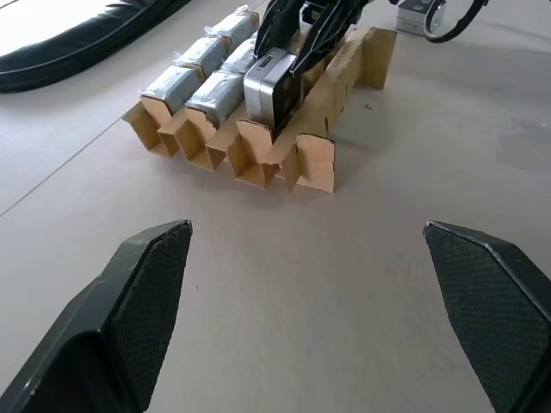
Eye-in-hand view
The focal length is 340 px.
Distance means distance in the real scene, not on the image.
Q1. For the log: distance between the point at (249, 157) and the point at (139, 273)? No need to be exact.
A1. Approximately 8 inches.

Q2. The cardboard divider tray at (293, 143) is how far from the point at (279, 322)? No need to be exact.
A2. Approximately 4 inches.

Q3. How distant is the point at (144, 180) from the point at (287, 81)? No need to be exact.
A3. Approximately 5 inches.

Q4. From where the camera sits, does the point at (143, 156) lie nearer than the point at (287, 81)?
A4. No.

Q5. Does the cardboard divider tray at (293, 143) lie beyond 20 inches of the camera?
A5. No.

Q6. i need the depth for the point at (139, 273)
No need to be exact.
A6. Approximately 3 inches.

